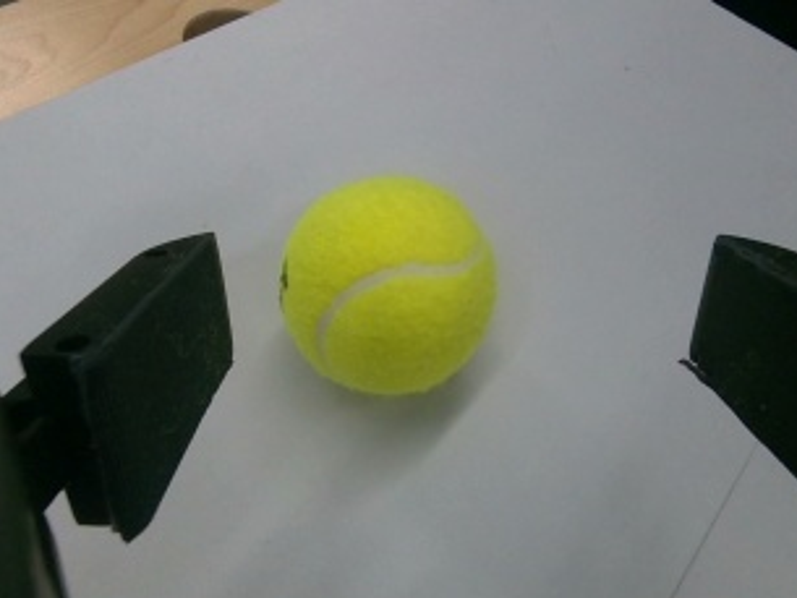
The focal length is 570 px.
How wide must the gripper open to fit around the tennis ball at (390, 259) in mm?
About 61 mm.

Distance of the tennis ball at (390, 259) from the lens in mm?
About 146 mm.

